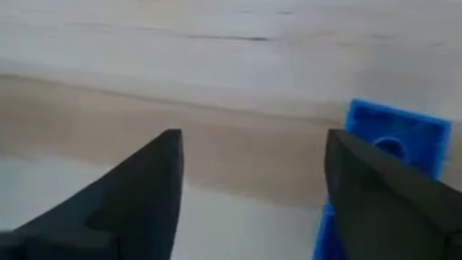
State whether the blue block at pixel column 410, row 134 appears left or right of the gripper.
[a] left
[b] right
b
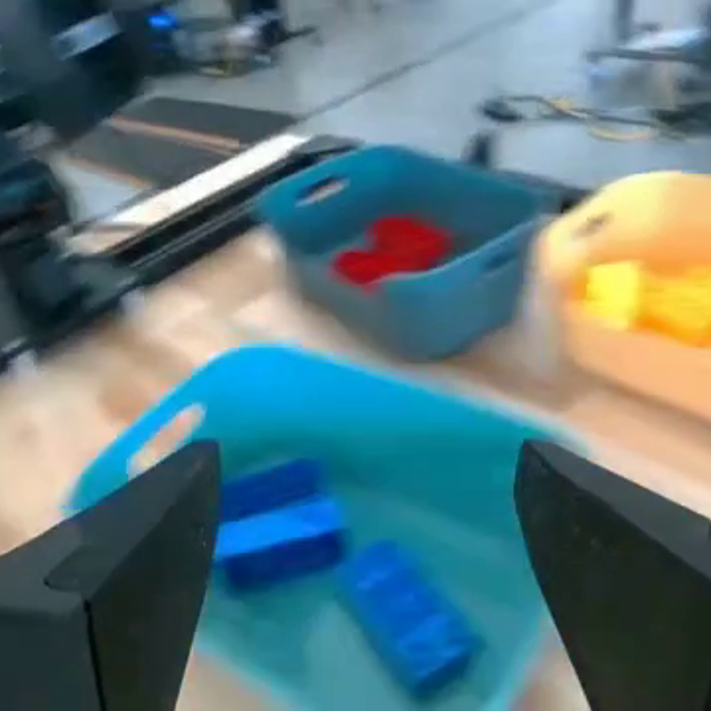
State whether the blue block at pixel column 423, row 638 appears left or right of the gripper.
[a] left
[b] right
b
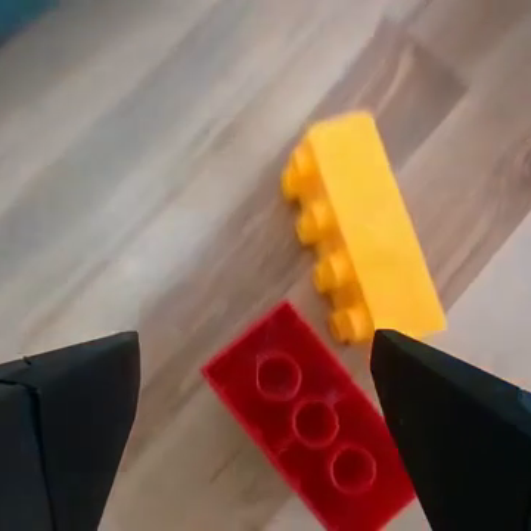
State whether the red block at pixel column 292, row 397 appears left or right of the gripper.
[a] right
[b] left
a
